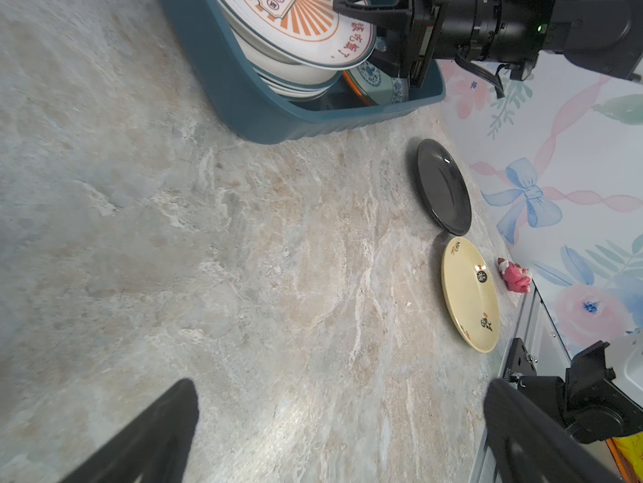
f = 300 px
1. The black plate at (442, 189) lands on which side, left or right, if the image is flipped side-to-side?
A. left
B. right
A
2. Suppose a sheet of paper hides the photo's left half. Would most of the black plate at (442, 189) be hidden?
A. yes
B. no
B
